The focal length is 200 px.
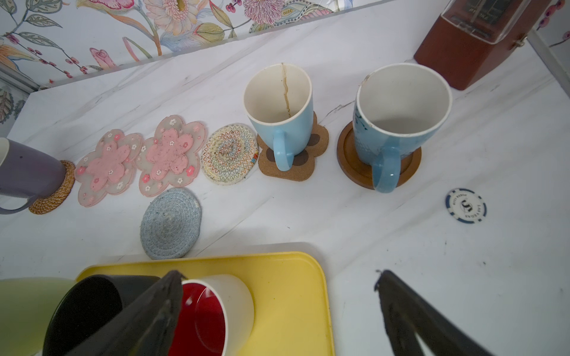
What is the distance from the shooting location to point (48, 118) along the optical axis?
0.501 m

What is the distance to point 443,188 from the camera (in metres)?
0.256

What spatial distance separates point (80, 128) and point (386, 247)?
651 millimetres

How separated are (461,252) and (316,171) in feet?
0.619

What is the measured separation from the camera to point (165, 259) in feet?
0.946

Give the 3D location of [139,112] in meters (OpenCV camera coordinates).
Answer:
(-0.301, -0.112, 0.435)

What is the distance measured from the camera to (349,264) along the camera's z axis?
0.248 m

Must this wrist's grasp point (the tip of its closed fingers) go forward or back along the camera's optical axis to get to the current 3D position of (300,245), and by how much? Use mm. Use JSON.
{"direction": "forward", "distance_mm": 175}

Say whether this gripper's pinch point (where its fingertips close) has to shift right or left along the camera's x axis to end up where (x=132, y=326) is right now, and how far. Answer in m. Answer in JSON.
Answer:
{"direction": "left", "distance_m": 0.046}

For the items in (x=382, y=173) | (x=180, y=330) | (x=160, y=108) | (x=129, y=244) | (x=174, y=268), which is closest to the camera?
(x=382, y=173)

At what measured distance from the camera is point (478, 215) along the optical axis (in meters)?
0.237

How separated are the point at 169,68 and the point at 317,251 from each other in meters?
0.491

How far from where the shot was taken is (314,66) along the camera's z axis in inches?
14.79

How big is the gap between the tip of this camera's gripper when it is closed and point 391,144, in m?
0.161

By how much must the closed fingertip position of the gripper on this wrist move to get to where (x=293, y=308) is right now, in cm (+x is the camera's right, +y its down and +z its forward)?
(2.0, 11.0, 14.8)

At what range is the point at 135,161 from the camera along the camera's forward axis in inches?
15.11

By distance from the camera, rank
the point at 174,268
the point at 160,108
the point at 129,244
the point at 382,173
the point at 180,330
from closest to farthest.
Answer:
the point at 382,173 → the point at 180,330 → the point at 174,268 → the point at 129,244 → the point at 160,108

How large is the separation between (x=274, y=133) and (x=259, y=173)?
11.1 cm

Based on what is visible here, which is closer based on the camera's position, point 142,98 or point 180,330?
point 180,330

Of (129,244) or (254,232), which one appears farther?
(129,244)

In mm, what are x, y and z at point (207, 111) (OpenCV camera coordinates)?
(-137, -103, 392)

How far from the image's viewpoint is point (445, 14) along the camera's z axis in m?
0.271

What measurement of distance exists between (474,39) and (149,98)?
0.572m

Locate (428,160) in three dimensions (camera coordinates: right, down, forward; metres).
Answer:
(0.207, -0.009, 0.272)

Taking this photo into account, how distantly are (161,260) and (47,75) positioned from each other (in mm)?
689

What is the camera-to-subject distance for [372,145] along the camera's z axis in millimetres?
208

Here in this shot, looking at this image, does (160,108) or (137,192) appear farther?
(160,108)
